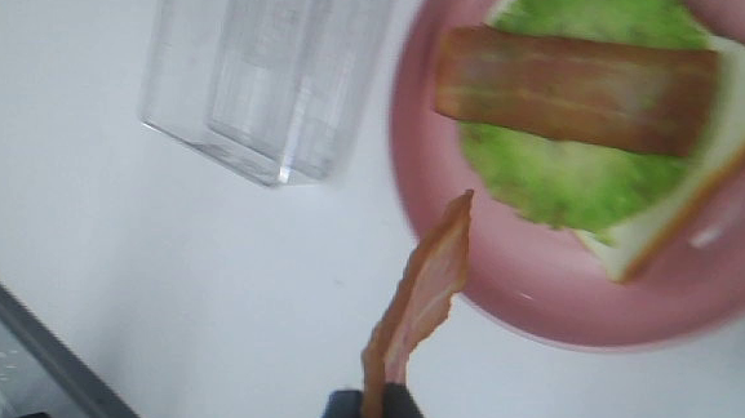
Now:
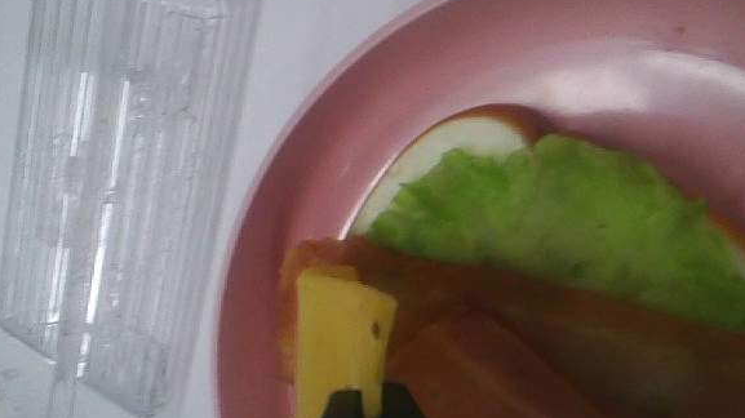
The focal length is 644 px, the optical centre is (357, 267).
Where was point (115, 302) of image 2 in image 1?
[304, 104]
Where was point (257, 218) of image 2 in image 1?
[423, 23]
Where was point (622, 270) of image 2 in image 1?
[635, 29]
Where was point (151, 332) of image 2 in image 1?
[328, 122]
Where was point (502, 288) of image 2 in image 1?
[569, 46]
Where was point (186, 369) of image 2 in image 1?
[350, 145]
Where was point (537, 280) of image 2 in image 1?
[589, 40]
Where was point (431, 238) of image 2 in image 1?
[531, 24]
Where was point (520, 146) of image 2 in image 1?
out of view
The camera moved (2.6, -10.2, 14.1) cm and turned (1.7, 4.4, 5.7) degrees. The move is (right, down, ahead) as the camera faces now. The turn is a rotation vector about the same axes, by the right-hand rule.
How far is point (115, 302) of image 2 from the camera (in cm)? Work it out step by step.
Match in image 1: (304, 104)
Lens distortion: small
Without the rotation = (304, 104) rotated by (-1.7, -4.4, -5.7) degrees = (239, 131)
Disparity in y = 131 - 302 = -171 px
Pixels from centre = 131 - 267 = -136 px
Depth = (focal length · move down - pixels from centre · move ahead) / disparity = (644 · (-10.2) - (-136) · 14.1) / (-171) = (-6568.8 - (-1917.6)) / (-171) = -4651.2 / (-171) = 27.2 cm
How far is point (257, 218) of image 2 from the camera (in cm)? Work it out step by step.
Match in image 1: (423, 23)
Lens distortion: small
Without the rotation = (423, 23) rotated by (-1.7, -4.4, -5.7) degrees = (350, 43)
Disparity in y = 43 - 218 = -175 px
Pixels from centre = 43 - 267 = -224 px
Depth = (focal length · move down - pixels from centre · move ahead) / disparity = (644 · (-10.2) - (-224) · 14.1) / (-175) = (-6568.8 - (-3158.4)) / (-175) = -3410.4 / (-175) = 19.5 cm
